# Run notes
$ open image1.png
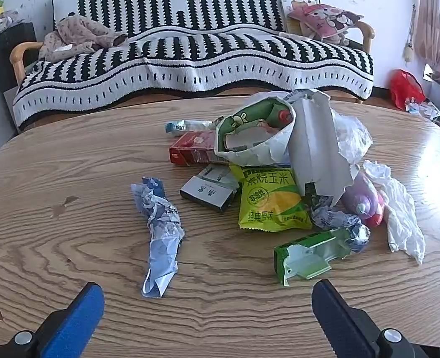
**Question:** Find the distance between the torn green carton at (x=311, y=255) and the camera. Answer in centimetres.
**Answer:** 20.6 centimetres

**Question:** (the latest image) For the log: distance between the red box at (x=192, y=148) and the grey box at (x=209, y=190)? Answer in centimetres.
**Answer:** 6.8 centimetres

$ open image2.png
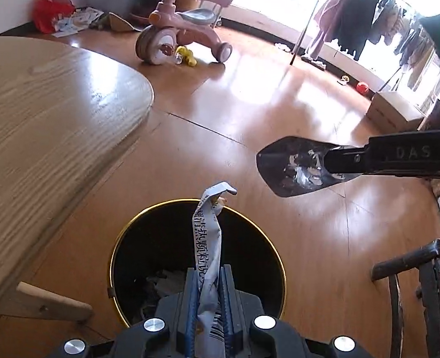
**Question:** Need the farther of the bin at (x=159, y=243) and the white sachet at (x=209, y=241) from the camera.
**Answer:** the bin

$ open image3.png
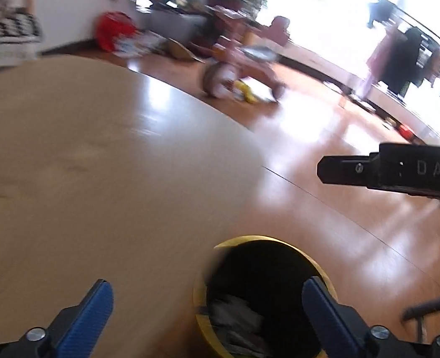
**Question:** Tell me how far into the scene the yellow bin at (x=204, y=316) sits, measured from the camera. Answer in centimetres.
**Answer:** 30.6 centimetres

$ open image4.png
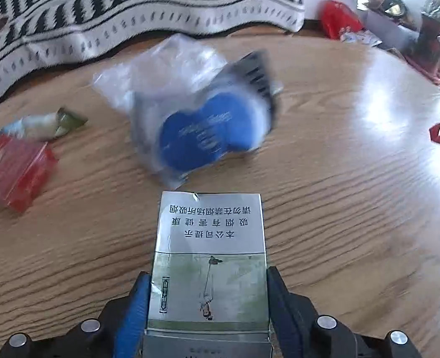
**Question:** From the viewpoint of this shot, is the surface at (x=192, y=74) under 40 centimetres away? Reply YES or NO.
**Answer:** YES

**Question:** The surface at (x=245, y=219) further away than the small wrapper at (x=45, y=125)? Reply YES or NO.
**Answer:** NO

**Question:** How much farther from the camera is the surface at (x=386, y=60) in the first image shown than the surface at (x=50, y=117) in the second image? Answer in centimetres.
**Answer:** 156.4 centimetres

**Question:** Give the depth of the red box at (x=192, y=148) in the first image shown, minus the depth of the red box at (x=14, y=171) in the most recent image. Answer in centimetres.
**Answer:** 16.7 centimetres

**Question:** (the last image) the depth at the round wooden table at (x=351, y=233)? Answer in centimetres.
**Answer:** 15.7 centimetres

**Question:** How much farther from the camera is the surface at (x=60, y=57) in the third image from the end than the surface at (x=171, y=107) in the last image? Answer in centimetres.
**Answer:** 6.9 centimetres

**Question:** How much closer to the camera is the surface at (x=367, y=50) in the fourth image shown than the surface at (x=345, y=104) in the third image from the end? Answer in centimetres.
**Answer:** 154.2 centimetres

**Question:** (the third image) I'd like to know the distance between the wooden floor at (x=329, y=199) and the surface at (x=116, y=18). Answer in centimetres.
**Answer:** 204.7 centimetres

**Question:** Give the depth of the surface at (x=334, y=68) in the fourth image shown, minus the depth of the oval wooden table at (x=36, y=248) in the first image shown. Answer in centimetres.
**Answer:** 9.6 centimetres

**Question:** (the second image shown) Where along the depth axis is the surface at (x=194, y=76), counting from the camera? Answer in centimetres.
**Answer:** 132.7 centimetres

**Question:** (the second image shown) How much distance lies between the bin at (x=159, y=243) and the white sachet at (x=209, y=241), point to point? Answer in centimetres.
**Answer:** 32.3 centimetres

